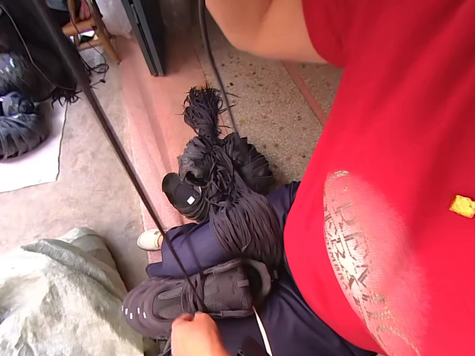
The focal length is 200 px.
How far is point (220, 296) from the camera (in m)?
0.37
